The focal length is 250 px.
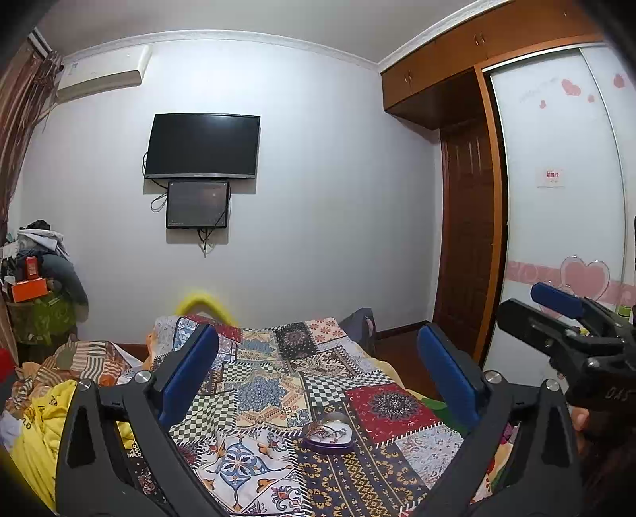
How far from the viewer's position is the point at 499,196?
978mm

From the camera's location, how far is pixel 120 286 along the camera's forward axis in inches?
47.67

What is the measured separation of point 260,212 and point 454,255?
164.3 cm

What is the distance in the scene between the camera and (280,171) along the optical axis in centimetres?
155.8

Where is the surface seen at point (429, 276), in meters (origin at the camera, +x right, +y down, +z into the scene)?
(1.082, 0.194, 2.220)

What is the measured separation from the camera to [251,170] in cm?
141.8

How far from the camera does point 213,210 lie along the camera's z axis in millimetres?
1359

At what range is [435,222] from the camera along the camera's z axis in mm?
2165

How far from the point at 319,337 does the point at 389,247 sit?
1.261 meters

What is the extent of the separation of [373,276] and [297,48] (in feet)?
6.639

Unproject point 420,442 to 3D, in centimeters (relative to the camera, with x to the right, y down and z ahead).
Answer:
(18.7, 34.2, 32.3)

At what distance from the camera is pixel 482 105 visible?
1286mm

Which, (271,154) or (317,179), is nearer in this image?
(271,154)

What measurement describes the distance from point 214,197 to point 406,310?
187.5 cm

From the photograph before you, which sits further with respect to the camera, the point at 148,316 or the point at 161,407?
the point at 148,316

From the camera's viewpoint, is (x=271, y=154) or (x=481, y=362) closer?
(x=481, y=362)

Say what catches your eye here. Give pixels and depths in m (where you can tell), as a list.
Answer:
- TV [203,147]: 1.276 m
- wardrobe [557,207]
- yellow cloth [44,430]
- purple heart-shaped jewelry box [329,434]: 0.372 m
- patchwork bedspread [278,390]: 0.521 m

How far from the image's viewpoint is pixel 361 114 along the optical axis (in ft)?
5.699
